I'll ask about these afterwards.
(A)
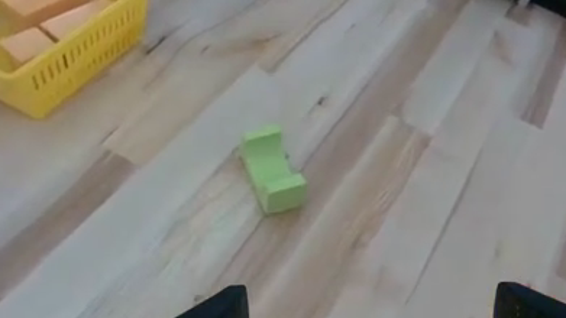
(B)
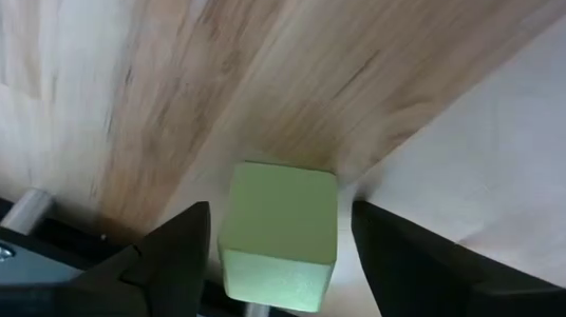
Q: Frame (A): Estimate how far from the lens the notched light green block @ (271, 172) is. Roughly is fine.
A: The notched light green block @ (271, 172) sits about 35 cm away.
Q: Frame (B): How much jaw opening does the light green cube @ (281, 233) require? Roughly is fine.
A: Around 3 cm, I'd say.
